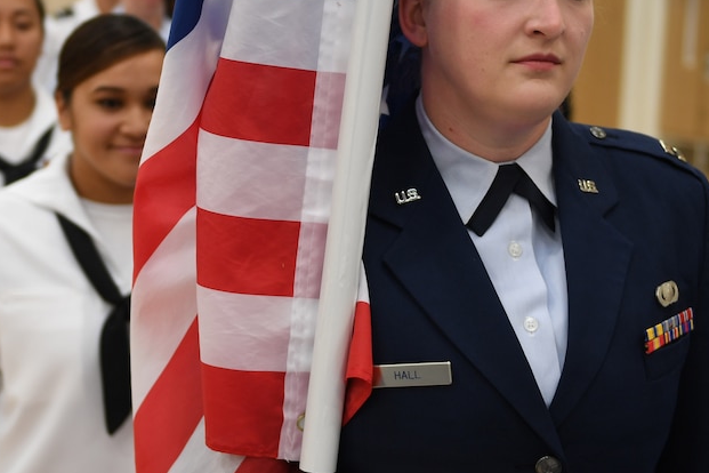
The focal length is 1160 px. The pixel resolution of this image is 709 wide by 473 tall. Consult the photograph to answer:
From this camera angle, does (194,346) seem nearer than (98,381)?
Yes

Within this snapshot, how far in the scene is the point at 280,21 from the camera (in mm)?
1544

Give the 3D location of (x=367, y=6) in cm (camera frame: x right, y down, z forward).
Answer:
(2, -29, 146)

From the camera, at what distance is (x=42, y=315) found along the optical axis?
2.32m

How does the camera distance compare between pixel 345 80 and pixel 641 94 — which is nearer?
pixel 345 80

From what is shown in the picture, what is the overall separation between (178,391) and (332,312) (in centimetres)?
33

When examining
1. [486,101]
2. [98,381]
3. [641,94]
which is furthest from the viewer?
[641,94]

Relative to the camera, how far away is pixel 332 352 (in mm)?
1472

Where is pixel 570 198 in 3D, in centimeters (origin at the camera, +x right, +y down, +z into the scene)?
(30, -5, 165)

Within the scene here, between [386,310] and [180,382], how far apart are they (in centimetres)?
35

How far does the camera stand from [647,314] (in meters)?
1.63

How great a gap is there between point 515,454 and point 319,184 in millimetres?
435

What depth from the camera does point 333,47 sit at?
154cm

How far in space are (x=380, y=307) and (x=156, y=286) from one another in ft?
1.13

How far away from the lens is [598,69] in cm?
1642

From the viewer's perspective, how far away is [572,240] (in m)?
1.61

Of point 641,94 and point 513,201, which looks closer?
point 513,201

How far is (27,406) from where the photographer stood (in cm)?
231

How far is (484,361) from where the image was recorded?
4.93 ft

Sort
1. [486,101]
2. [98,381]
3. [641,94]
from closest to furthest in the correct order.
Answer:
[486,101], [98,381], [641,94]

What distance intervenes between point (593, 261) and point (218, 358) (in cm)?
53

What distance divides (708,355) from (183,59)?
89cm

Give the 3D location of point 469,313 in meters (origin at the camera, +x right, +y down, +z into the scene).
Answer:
(0.15, 0.10, 1.52)
